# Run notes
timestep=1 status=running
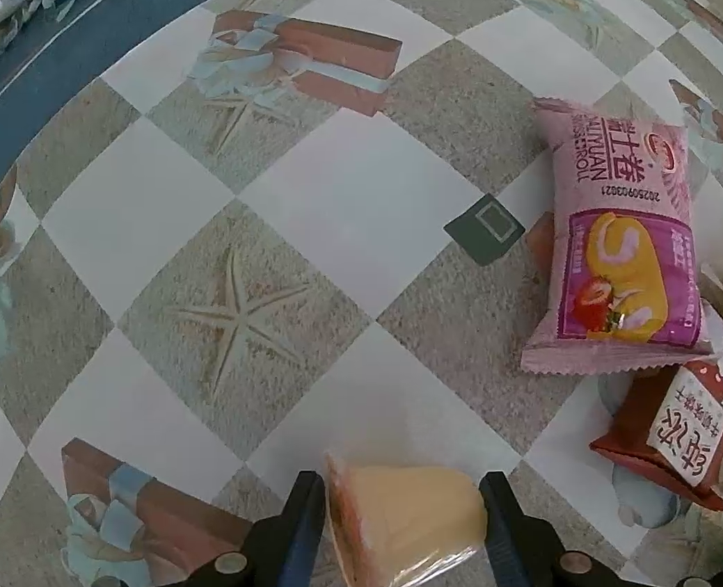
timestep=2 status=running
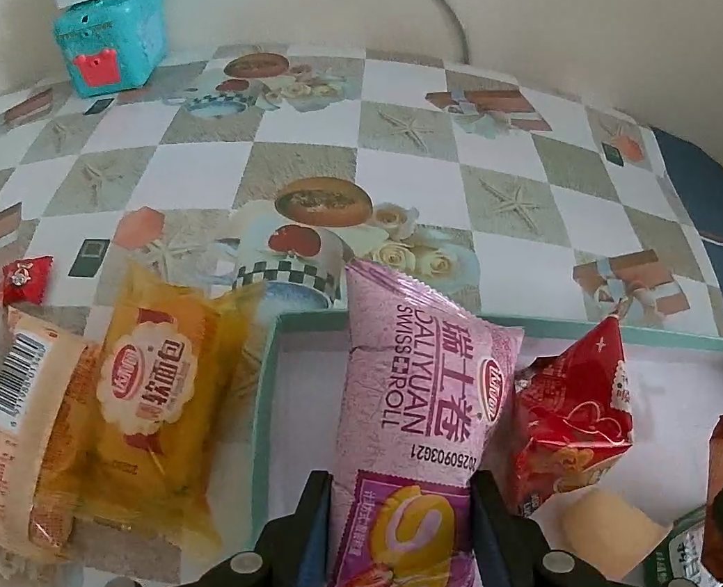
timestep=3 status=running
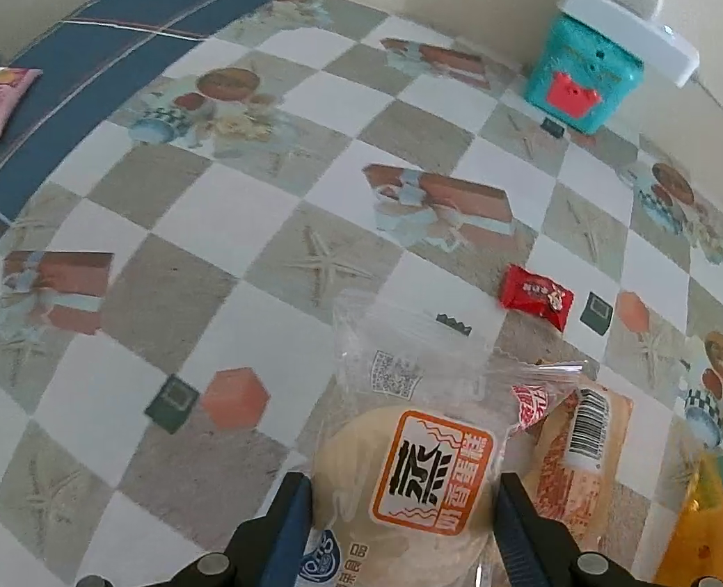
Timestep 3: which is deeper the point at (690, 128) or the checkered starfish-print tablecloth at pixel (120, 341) point at (690, 128)
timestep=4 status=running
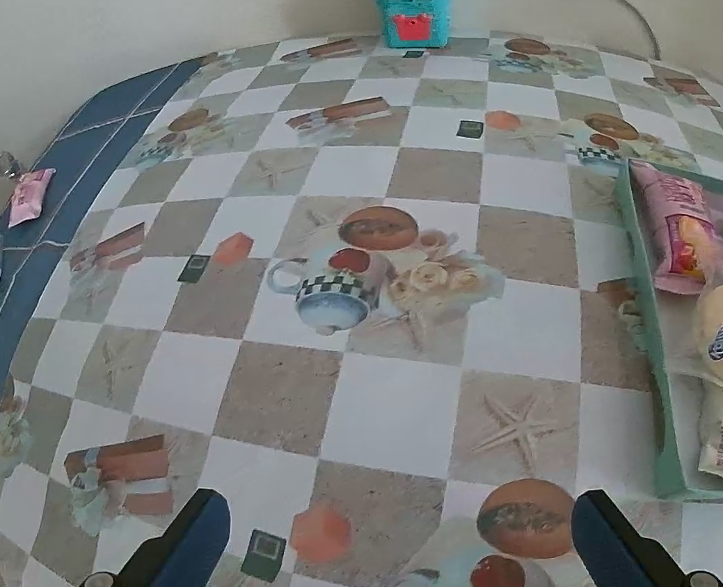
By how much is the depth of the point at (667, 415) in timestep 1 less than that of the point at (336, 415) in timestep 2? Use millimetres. 62
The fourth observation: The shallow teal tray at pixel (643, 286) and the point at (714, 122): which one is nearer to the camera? shallow teal tray at pixel (643, 286)
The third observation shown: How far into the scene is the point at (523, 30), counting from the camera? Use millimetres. 325
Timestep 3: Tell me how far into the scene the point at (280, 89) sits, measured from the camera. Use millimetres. 289
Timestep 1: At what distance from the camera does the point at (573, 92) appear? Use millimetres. 166
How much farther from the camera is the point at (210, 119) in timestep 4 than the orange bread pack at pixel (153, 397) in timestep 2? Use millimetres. 290
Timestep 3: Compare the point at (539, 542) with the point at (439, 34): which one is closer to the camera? point at (539, 542)
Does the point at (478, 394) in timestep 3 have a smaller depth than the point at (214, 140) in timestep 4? Yes.
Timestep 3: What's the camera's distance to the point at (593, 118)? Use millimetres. 300
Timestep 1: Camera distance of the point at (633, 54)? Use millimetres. 181
